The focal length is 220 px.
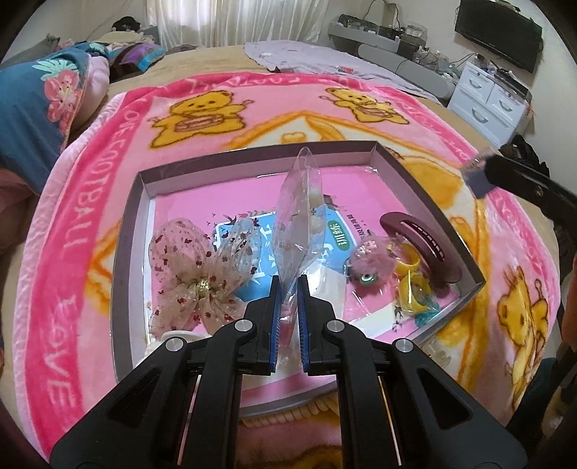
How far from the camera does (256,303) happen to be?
0.312 ft

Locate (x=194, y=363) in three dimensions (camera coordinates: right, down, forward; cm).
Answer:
(-3.2, 4.6, 6.2)

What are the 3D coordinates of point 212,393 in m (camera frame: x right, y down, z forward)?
(-0.021, 0.046, 0.047)

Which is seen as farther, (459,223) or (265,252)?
(459,223)

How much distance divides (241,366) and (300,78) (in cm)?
63.1

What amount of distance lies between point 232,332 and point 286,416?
0.089 metres

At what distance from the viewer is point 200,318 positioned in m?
0.137

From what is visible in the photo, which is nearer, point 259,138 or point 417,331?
point 417,331

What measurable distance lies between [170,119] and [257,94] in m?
0.200

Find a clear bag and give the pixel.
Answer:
(297, 220)

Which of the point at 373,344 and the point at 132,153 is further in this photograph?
the point at 132,153

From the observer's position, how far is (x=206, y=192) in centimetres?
23.2

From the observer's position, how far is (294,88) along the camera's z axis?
1.526 ft

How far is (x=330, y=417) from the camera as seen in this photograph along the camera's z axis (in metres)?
0.113

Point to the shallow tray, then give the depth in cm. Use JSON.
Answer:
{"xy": [132, 224], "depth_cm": 17.0}

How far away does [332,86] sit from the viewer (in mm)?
508

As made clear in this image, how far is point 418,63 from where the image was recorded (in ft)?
4.378

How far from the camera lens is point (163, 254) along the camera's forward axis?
13.7 cm

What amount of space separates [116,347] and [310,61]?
94.8cm
